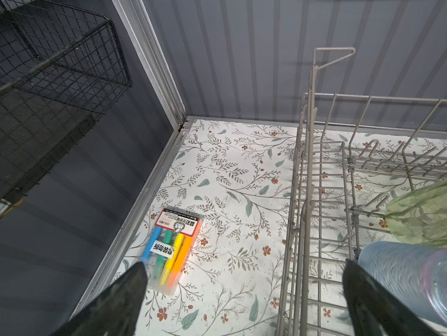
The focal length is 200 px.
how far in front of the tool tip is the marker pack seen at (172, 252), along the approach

20.7 cm

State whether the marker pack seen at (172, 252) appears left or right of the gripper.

left

